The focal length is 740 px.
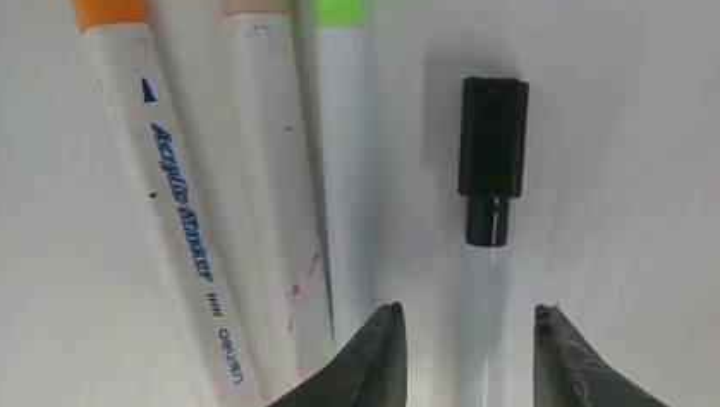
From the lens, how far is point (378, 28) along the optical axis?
6.01 inches

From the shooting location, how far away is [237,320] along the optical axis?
163mm

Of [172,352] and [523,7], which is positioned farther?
[172,352]

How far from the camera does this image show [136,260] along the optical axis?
0.168 meters

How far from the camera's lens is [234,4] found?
15.1 centimetres

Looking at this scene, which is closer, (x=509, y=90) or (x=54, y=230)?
(x=509, y=90)

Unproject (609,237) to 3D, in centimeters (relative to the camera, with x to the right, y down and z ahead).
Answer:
(5.4, 0.7, 15.3)

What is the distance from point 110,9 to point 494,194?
3.24 inches

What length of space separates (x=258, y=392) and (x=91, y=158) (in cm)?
6.1

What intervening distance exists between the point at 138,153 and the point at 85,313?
0.135 feet

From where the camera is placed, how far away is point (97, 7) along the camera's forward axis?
0.498 ft

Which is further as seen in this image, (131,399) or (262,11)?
(131,399)

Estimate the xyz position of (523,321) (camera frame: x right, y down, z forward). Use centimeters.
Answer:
(3.6, 2.6, 15.9)

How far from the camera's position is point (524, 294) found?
15.8 cm

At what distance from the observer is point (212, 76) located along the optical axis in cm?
15.8

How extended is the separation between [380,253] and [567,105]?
5.0 cm

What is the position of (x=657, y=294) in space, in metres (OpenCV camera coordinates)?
(0.065, 0.020, 0.154)

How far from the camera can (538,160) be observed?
0.153 m

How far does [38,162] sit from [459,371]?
10.0 centimetres

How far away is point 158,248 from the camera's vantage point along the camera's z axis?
0.160 m

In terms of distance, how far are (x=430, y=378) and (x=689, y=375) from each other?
0.059 meters
